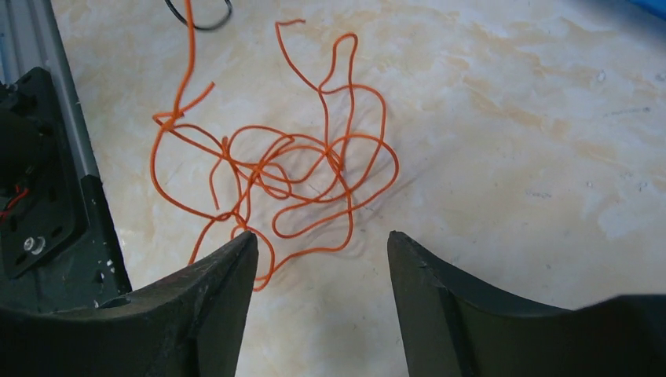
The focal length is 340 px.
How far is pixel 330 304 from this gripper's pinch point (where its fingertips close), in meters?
0.048

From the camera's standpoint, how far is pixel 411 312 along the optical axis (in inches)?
4.27

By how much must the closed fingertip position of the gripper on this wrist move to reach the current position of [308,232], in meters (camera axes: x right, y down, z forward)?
(-0.010, 0.003, 0.045)

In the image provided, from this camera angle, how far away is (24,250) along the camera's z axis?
0.820 feet

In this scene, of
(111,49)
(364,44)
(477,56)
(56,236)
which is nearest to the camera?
(477,56)

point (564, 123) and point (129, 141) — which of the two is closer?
point (564, 123)

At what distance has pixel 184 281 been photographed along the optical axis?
89mm

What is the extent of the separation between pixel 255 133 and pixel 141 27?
0.600ft

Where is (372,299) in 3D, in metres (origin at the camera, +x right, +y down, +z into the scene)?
(0.020, 0.055, 0.172)

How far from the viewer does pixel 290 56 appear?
0.780 feet

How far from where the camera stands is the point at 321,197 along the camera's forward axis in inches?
7.77

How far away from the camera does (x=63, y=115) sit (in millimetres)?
301

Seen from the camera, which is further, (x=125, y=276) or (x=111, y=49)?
(x=111, y=49)

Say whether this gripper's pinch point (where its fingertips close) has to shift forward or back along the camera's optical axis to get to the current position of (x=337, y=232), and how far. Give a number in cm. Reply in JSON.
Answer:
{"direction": "forward", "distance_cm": 3.9}

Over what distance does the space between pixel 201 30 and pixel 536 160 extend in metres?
0.265

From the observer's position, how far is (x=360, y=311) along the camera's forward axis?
0.172m

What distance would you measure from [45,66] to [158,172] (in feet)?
0.711

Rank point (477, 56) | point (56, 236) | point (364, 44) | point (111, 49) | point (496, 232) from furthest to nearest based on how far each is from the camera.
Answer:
point (111, 49)
point (56, 236)
point (364, 44)
point (477, 56)
point (496, 232)

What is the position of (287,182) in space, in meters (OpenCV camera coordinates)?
(-0.027, -0.005, 0.205)

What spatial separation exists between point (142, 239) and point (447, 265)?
0.690 ft

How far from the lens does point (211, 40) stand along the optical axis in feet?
0.886

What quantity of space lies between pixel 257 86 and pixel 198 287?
0.184m

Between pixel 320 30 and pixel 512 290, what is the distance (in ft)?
0.656

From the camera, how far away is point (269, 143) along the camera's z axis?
22.1 centimetres

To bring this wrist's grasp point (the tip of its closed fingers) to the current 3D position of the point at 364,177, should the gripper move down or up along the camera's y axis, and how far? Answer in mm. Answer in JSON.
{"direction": "up", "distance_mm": 28}

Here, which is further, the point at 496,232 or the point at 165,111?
the point at 165,111

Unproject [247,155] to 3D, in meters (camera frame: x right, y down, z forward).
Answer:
(-0.057, -0.024, 0.224)
